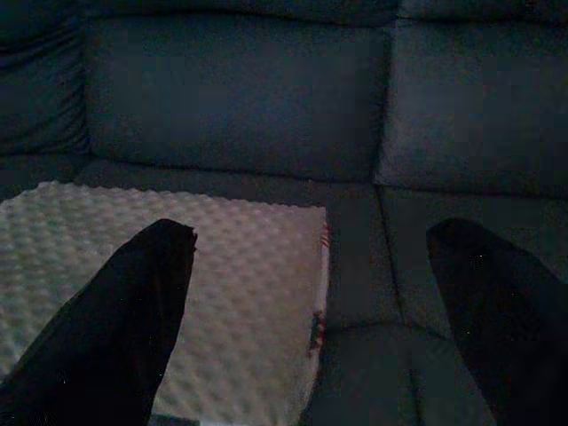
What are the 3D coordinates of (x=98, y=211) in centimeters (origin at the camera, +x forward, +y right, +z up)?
(43.9, -22.7, -0.3)

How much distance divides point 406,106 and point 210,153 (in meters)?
0.331

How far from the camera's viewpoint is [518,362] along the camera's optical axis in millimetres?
65

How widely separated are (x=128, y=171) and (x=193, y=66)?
0.685 ft

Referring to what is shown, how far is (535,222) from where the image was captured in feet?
1.823

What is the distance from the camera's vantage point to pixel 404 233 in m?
0.527

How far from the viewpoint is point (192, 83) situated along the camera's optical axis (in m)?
0.573

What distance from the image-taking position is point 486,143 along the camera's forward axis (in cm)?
57.2

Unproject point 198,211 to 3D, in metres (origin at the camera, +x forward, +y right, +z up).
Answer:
(0.448, -0.106, -0.003)

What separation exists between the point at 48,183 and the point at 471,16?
26.17 inches

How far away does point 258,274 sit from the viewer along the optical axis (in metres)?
0.385

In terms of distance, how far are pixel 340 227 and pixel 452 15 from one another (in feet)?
1.202

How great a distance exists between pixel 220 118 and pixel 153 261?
54.0cm

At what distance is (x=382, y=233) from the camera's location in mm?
526

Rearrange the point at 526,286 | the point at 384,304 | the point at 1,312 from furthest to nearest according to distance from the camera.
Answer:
the point at 384,304
the point at 1,312
the point at 526,286

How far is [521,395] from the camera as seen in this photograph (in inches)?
2.55

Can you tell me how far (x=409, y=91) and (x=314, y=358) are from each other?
441 millimetres

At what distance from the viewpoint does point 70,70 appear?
0.597 meters

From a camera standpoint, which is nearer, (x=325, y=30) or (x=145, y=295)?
(x=145, y=295)

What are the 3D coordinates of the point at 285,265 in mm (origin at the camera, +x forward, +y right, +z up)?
(396, 2, -63)

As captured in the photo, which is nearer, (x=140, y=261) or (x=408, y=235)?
(x=140, y=261)

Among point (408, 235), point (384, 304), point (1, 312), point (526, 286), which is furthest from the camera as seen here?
point (408, 235)
